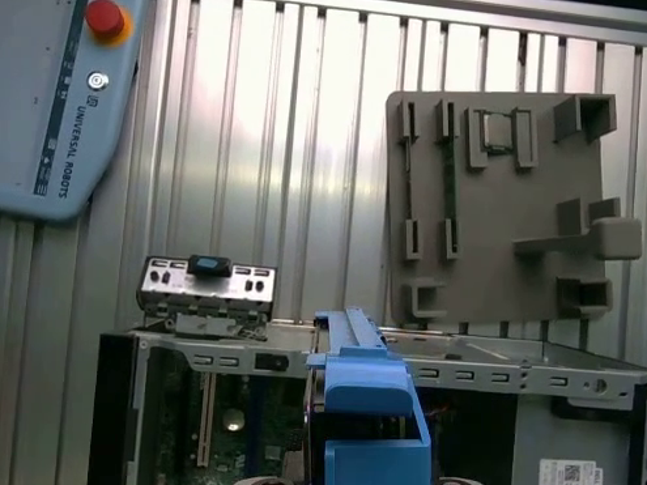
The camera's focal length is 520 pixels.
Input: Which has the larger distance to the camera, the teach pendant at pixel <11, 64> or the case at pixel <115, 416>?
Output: teach pendant
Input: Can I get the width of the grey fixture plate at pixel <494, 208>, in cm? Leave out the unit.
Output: 20.5
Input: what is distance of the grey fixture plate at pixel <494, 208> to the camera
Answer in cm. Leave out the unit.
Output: 48.7
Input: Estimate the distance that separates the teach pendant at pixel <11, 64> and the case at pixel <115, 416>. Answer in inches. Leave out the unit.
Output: 13.0
